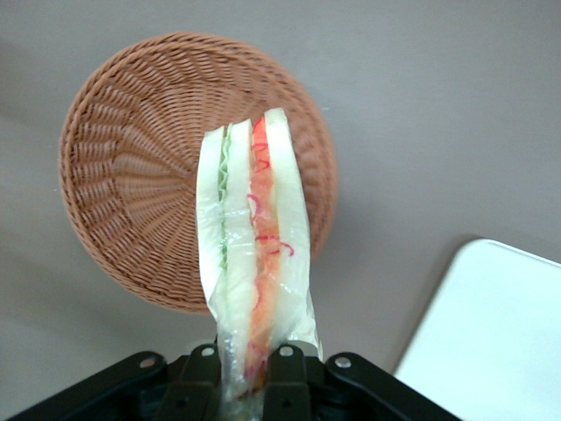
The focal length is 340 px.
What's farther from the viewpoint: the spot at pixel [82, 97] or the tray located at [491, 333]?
tray located at [491, 333]
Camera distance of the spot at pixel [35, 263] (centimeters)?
44.5
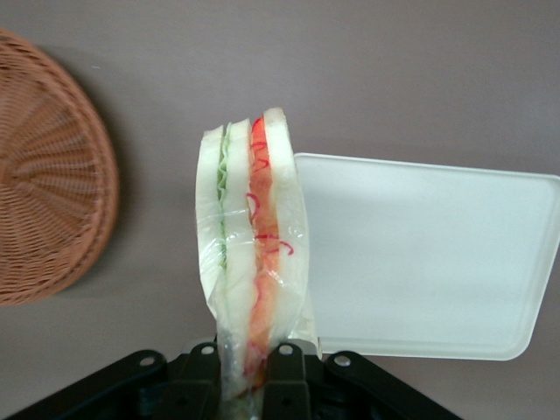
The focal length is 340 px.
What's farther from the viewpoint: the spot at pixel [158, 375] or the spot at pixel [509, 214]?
spot at pixel [509, 214]
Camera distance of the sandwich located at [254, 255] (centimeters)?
13.5
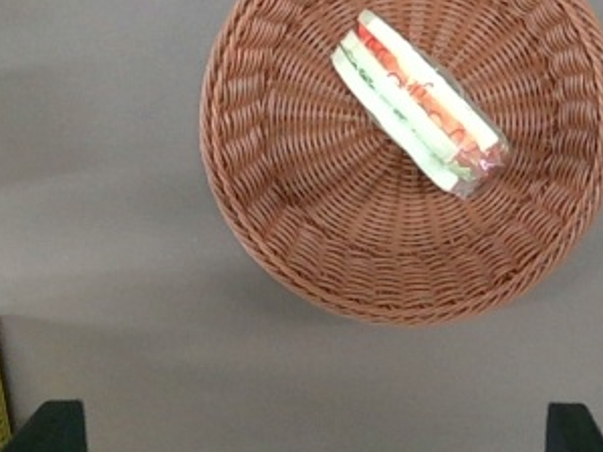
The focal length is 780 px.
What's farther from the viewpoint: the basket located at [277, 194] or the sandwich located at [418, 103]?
basket
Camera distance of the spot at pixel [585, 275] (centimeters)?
61.0
